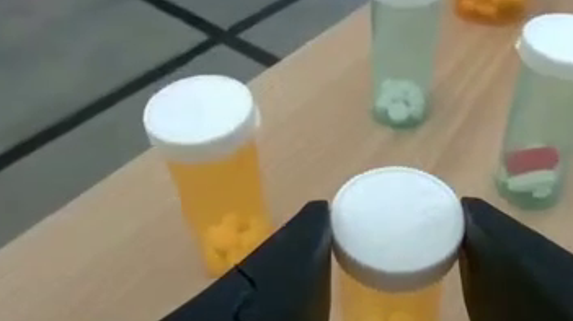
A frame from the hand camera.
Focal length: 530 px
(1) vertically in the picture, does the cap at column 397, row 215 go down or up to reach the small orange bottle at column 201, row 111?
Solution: Up
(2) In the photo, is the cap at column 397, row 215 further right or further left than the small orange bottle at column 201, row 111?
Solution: Right
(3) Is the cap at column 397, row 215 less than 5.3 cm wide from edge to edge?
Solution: Yes
